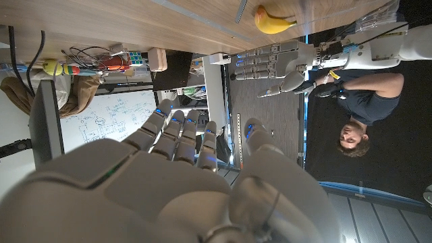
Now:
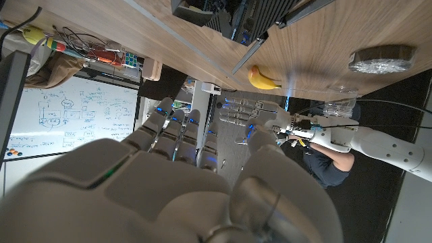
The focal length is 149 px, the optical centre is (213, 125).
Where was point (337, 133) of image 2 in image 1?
[380, 46]
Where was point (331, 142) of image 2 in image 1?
[373, 59]
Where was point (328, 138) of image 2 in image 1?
[368, 55]
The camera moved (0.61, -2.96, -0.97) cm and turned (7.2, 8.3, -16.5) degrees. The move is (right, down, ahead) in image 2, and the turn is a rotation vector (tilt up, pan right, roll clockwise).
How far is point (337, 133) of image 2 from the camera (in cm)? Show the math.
In image 1: (380, 46)
Lens distortion: small, but non-square pixels can throw off triangulation
Depth by eye ≈ 39.3 cm
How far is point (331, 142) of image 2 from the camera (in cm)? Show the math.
In image 1: (373, 59)
Lens distortion: small, but non-square pixels can throw off triangulation
Depth by eye ≈ 39.6 cm
